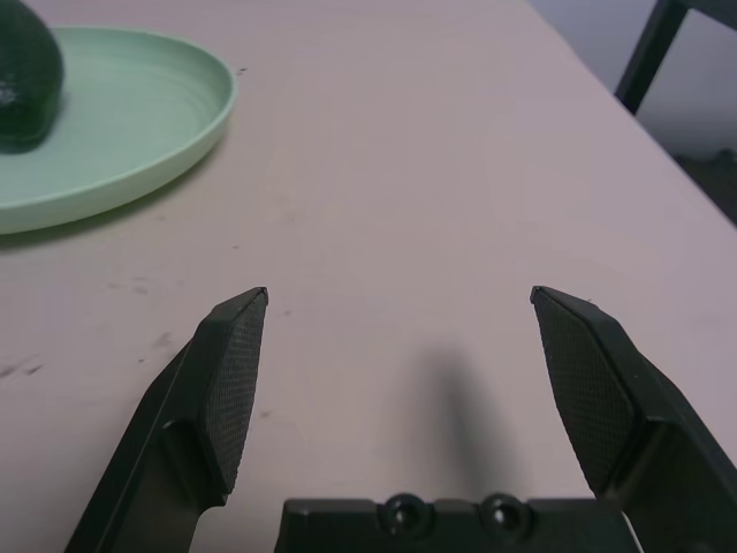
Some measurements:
**The surface at [308, 446] to the surface at [538, 250], how far? I need it in centimetres. Leave out the unit.**
13.0

**The surface at [397, 199] to the surface at [335, 181], how far? I need it in centimetres. Leave out the unit.**
3.3

**The surface at [42, 414] to the surface at [447, 468], how far? I need it in centimetres. Leave out the unit.**
12.5

**Depth to the surface at [447, 468], please. I need it in centimetres. Leave out the unit.**
13.3

**Compute the depth of the surface at [42, 414] in camera coordinates. I need it in centimetres. Leave out the unit.**
13.9

**In this picture, how far from the camera is the surface at [683, 446]? I need it in centimetres. Leave out the unit.**
7.2

**Can you tell how far the surface at [538, 250] is from the camera? I need it in centimetres. Leave out the unit.**
20.0

**Is the surface at [335, 181] at a shallower depth than the surface at [308, 446]?**
Nope.

